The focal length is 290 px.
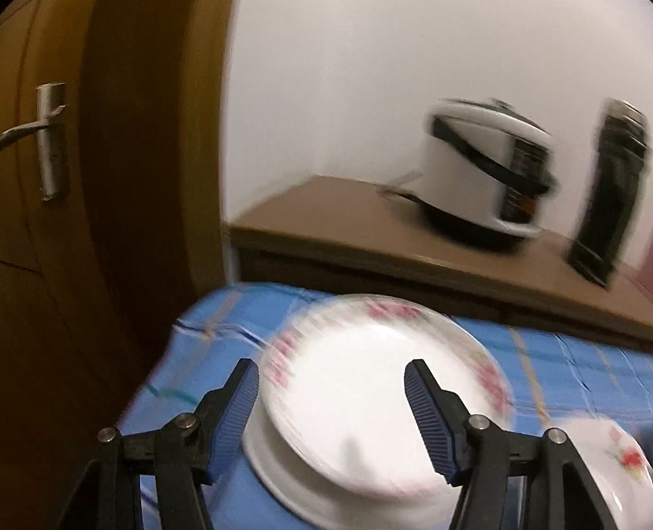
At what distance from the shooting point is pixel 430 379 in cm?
9.2

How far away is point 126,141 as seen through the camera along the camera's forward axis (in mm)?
226

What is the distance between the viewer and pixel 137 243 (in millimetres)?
280

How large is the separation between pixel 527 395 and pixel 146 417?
1.054ft

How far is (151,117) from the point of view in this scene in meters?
0.211

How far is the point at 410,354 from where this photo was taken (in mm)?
233

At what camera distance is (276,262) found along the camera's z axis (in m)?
0.353

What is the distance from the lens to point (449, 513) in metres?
0.111

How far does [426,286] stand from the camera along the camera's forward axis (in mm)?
323

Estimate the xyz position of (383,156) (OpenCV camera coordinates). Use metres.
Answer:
(0.128, -0.251, 0.622)

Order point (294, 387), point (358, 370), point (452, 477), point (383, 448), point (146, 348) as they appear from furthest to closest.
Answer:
point (146, 348) → point (358, 370) → point (294, 387) → point (383, 448) → point (452, 477)

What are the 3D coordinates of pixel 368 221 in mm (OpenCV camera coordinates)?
(58, -61, 393)

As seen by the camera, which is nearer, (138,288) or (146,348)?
(138,288)

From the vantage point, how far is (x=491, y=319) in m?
0.316

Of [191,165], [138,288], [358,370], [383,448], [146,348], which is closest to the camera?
[383,448]

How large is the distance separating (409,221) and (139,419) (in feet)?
1.348

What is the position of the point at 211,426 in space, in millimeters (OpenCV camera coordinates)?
(-34, 46, 70)

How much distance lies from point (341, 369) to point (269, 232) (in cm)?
18.6

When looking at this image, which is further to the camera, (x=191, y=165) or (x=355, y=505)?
(x=191, y=165)

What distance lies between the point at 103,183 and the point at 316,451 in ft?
1.146

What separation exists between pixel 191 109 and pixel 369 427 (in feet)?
0.976

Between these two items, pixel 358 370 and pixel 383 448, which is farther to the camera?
pixel 358 370

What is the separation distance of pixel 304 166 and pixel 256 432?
53.3cm
